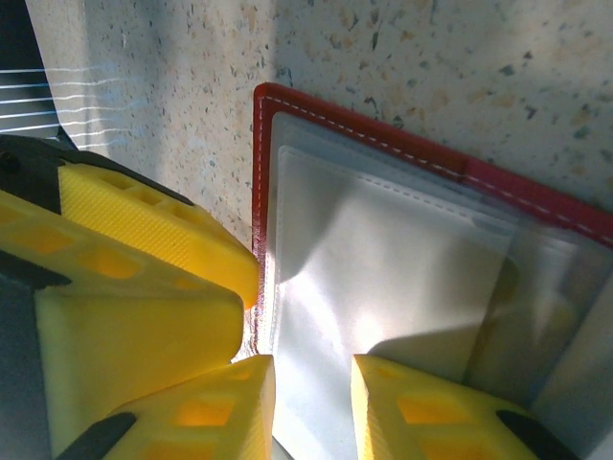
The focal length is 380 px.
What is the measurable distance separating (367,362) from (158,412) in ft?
0.14

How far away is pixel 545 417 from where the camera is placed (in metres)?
0.06

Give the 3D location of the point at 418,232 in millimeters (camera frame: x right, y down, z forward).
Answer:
(20, 0, 69)

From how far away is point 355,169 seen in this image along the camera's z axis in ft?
0.25

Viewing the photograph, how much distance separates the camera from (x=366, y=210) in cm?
7.7

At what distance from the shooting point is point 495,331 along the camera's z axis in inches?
2.50

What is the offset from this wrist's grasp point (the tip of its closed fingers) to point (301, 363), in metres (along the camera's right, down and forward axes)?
(-0.003, 0.006, 0.024)

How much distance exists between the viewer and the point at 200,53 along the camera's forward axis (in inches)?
5.00

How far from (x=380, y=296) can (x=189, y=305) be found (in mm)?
40

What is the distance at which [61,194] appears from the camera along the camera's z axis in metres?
0.10

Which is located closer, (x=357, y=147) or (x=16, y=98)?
(x=357, y=147)

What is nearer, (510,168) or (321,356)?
(510,168)

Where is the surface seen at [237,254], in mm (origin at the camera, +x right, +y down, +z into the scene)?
(-20, 6, 105)

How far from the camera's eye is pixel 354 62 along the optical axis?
77 millimetres

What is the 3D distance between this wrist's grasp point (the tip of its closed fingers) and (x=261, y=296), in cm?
4.0

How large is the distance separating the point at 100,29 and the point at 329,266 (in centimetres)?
21.3

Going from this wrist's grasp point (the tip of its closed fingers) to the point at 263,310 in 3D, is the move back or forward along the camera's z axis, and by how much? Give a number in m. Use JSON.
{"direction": "forward", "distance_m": 0.034}

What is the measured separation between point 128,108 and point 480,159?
8.19 inches

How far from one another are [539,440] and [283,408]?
98mm

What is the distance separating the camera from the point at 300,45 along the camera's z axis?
8.8cm

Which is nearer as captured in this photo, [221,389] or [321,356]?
[221,389]

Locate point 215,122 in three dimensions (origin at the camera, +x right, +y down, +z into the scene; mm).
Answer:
(-33, -40, 133)

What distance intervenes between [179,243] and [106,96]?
193 mm

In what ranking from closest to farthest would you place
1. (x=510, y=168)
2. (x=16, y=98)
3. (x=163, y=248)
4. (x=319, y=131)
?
(x=510, y=168), (x=319, y=131), (x=163, y=248), (x=16, y=98)

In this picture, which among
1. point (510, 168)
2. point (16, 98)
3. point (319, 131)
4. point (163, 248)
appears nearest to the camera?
point (510, 168)

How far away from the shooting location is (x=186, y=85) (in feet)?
0.47

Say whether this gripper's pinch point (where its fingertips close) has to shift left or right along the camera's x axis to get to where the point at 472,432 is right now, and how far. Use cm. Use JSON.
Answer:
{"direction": "right", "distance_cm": 2.4}
